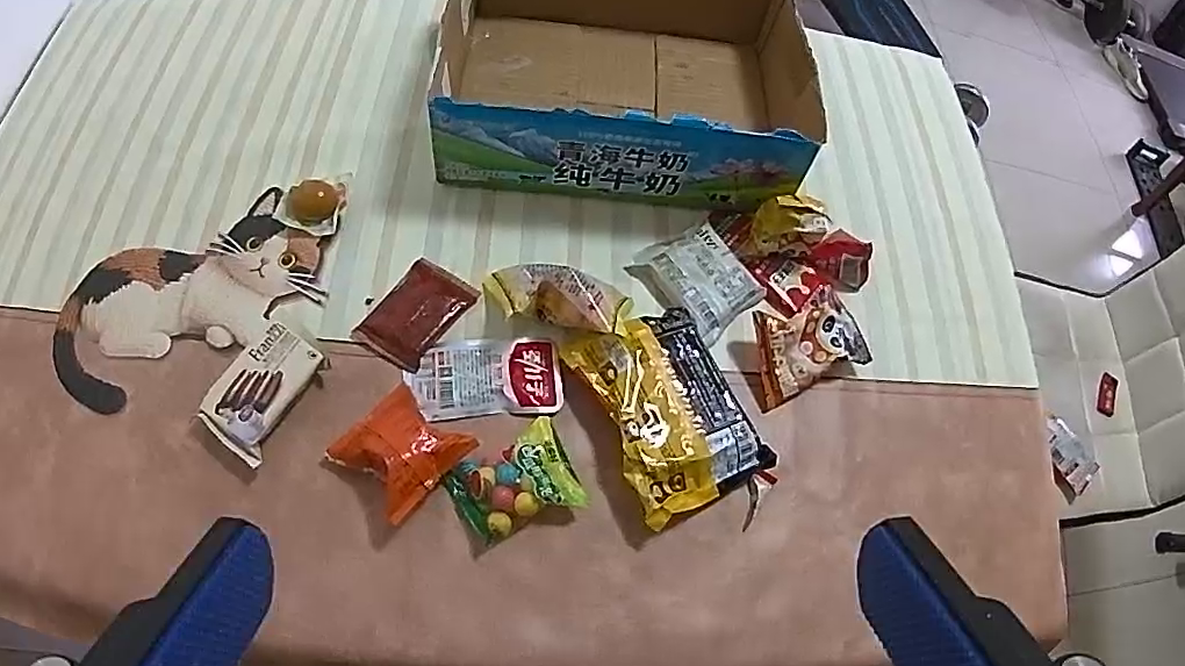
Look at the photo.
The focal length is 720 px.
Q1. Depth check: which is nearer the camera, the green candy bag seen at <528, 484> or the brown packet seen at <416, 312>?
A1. the green candy bag

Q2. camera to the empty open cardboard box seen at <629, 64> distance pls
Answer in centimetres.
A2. about 72.8 centimetres

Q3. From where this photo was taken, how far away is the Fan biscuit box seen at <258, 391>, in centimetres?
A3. about 52.0 centimetres

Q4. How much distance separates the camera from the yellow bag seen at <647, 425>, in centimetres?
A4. about 52.7 centimetres

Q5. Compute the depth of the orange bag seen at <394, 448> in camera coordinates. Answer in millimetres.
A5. about 501 millimetres

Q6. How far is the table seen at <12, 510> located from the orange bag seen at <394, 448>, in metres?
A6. about 0.363 metres

